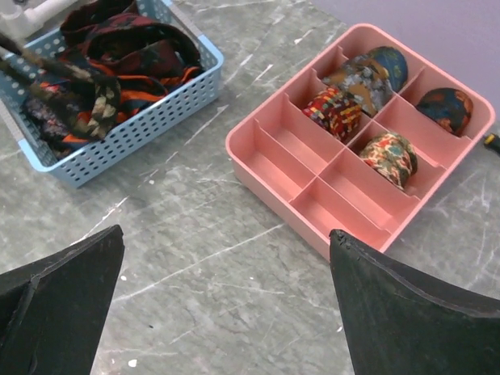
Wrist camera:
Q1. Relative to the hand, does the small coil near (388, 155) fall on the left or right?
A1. right

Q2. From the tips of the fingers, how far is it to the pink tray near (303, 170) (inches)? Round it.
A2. 13 in

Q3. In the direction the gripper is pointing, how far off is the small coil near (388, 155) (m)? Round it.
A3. 0.25 m

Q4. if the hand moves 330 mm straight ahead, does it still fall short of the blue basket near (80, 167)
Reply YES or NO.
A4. NO

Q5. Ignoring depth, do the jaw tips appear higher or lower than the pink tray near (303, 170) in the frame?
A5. lower

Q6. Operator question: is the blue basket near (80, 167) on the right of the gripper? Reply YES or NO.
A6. NO

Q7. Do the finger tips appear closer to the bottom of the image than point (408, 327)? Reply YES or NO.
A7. NO

